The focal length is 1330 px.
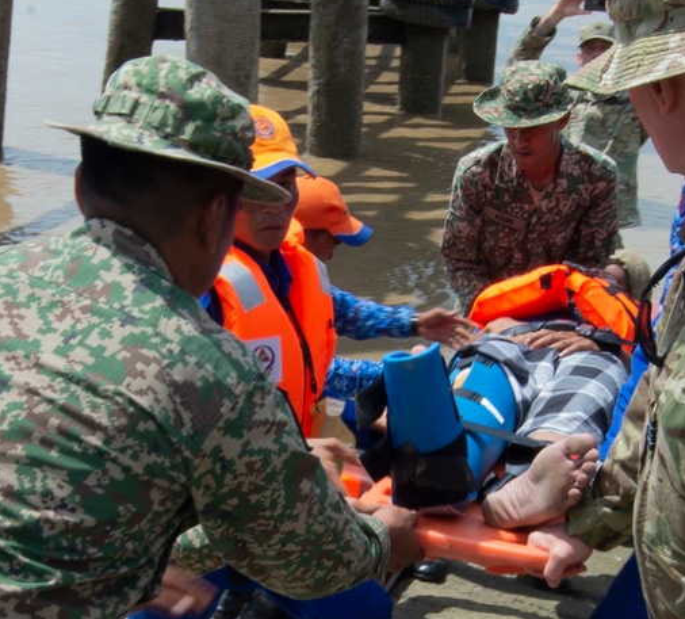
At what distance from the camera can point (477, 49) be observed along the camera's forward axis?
51.0 ft

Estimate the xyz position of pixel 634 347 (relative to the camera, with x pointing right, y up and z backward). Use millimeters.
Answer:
(907, -119, -4136)

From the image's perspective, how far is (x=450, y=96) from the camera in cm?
1529

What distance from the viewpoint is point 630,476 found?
2.58 metres

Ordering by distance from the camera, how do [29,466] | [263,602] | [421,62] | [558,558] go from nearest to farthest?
[29,466]
[558,558]
[263,602]
[421,62]

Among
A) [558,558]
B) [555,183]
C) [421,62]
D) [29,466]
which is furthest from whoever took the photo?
[421,62]

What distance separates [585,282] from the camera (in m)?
4.41

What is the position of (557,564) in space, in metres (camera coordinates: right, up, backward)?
(0.48, -0.57, -2.93)

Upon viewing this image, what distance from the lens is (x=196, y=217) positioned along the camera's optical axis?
212cm

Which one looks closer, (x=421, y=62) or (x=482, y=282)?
(x=482, y=282)

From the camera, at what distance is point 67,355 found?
1887mm

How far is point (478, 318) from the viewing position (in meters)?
4.60

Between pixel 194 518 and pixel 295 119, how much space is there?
11.6 metres

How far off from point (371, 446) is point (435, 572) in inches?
57.6

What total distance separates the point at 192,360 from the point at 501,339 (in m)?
2.34

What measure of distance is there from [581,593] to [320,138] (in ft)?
23.9

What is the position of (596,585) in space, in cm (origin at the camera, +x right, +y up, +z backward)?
(91, -98, -468)

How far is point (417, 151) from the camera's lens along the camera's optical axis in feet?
40.6

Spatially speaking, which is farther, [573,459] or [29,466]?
[573,459]

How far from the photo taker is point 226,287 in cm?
315

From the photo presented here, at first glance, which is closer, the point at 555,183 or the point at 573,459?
the point at 573,459

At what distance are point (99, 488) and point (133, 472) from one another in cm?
5

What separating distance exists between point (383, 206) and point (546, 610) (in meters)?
6.32
